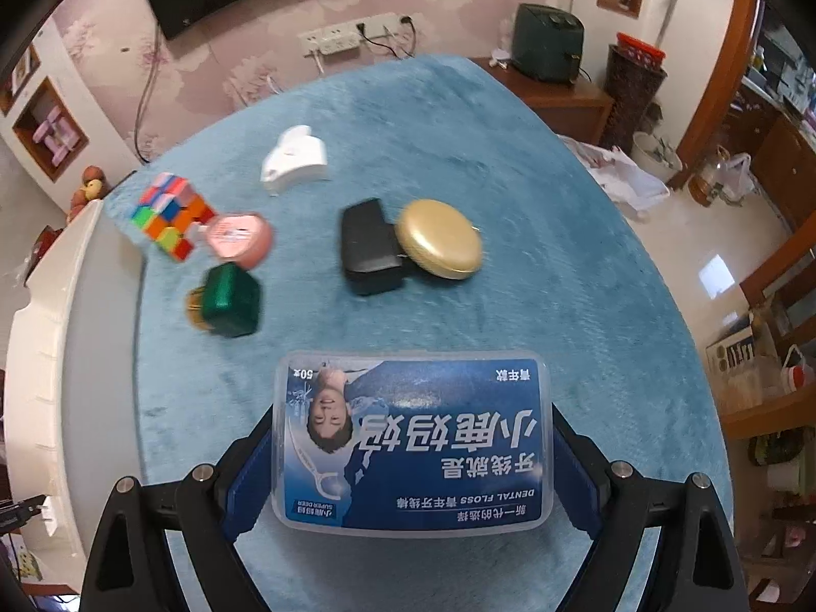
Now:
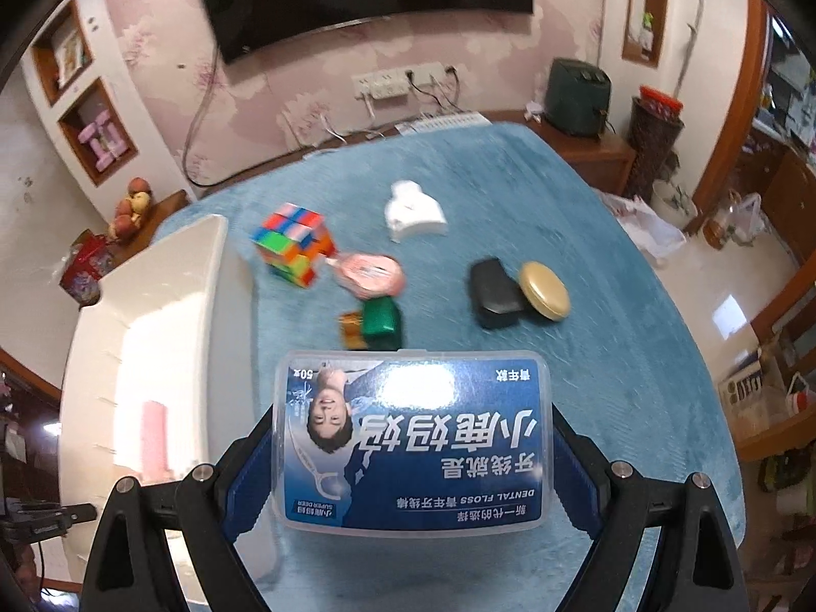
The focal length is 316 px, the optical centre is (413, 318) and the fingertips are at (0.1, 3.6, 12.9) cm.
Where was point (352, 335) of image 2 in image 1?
[197, 315]
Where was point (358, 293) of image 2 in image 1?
[220, 262]
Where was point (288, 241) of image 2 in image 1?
[151, 214]
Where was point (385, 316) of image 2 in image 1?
[221, 290]
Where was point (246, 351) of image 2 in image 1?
[129, 338]
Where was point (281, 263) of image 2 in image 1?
[153, 239]
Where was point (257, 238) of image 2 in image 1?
[133, 215]
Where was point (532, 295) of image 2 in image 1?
[414, 247]
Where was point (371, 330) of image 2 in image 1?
[207, 308]
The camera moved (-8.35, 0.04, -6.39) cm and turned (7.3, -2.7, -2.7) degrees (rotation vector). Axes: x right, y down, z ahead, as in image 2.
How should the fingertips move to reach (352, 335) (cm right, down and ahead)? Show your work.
In image 1: (197, 315)
Lens distortion: too large to triangulate
Estimated depth ≈ 23.8 cm
Right of the camera ≈ -4.7 cm
Down from the camera ≈ 1.4 cm
Offset = (right, down, depth) - fingertips = (-4.7, 1.4, 23.8) - (0.1, 3.6, 12.9) = (-4.8, -2.2, 10.9) cm
Would the fingertips close on that exact spot? no
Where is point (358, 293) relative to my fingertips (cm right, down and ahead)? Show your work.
In image 1: (220, 262)
Lens distortion: too large to triangulate
Estimated depth ≈ 27.6 cm
Right of the camera = (x - centre x) × depth / focal length = (358 - 413) × 27.6 / 316 = -4.8 cm
Down from the camera = (y - centre y) × depth / focal length = (293 - 318) × 27.6 / 316 = -2.2 cm
Offset = (right, down, depth) - fingertips = (-4.8, -2.2, 27.6) - (0.1, 3.6, 12.9) = (-4.9, -5.8, 14.7) cm
Would the fingertips close on that exact spot? no
